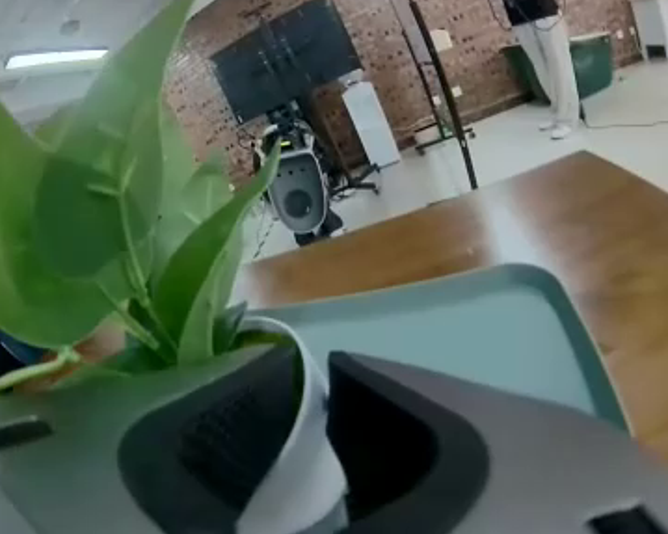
**What depth would a depth sensor at the camera report for the point at (456, 147) in cm?**
225 centimetres.

**Check whether the distance from the camera to the point at (222, 99) exceeds 510 centimetres. Return a boolean.**
False

**The point at (423, 200) or the point at (415, 293), which one's closer?**
The point at (415, 293).

**What depth does the camera see the point at (347, 17) at in cm?**
211 centimetres.

**In the actual world, the point at (456, 147) is how far from the point at (423, 200) in cm?**
86 centimetres.

